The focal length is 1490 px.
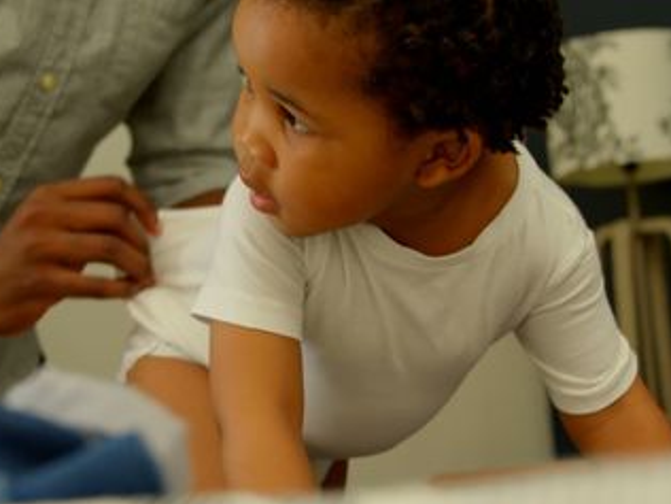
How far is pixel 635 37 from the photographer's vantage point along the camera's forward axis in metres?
2.85

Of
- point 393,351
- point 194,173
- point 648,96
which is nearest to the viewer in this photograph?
point 393,351

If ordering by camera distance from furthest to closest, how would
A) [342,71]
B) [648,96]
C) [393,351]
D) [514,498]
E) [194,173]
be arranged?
[648,96]
[194,173]
[393,351]
[342,71]
[514,498]

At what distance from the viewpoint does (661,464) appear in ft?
1.08

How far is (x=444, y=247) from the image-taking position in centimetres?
117

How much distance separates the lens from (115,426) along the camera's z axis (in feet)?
1.20

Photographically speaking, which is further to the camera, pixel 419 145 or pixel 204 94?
pixel 204 94

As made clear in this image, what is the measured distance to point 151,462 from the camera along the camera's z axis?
35 centimetres

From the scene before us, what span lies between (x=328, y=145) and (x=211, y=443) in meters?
0.24

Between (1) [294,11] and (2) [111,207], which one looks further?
(2) [111,207]

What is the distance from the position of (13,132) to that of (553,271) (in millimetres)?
646

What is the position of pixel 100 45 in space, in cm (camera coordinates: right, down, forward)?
(-25, -22, 156)

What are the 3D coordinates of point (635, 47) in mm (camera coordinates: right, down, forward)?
(575, -390, 2844)

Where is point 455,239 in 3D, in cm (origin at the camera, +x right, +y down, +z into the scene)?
(9, -1, 117)

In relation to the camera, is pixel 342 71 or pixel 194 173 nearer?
pixel 342 71

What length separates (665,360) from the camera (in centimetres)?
299

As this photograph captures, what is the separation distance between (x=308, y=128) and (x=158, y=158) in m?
0.71

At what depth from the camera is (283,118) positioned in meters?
1.03

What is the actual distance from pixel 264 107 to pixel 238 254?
136mm

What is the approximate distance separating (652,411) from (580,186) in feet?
6.96

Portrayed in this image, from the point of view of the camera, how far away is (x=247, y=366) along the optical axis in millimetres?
1073

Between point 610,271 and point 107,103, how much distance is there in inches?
73.6

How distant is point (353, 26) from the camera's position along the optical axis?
1.01 metres
